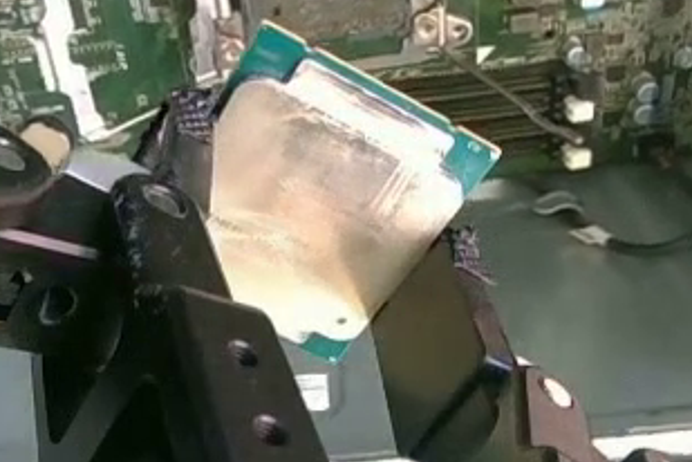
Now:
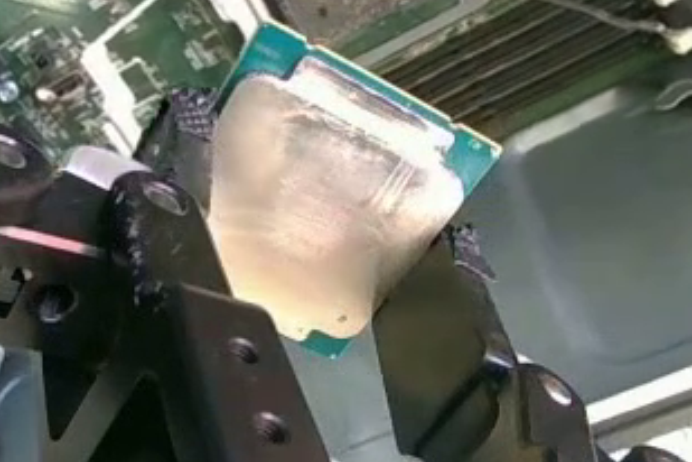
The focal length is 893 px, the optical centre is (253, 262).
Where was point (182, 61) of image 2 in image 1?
[124, 7]
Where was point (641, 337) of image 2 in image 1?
hidden
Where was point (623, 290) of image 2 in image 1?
hidden
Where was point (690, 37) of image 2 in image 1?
[584, 157]
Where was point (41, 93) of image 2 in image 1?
out of view
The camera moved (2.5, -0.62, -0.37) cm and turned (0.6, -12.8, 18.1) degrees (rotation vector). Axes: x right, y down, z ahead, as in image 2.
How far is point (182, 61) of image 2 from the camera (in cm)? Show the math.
In image 1: (124, 7)
Lens distortion: small
Corrected for the turn = (124, 7) rotated by (-0.6, 12.8, -18.1) degrees = (251, 42)
Parallax in x = 251 - 182 = 69 px
Pixels from centre = 251 - 253 = -2 px
Depth = (focal length * move right - pixels from centre * move ahead) / parallax = (893 * 2.5 - (-2) * (-0.37)) / 69 = (2232.5 - 0.74) / 69 = 2231.76 / 69 = 32.3 cm
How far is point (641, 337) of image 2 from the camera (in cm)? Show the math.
In image 1: hidden, so can't triangulate
Estimated depth ≈ 24.1 cm
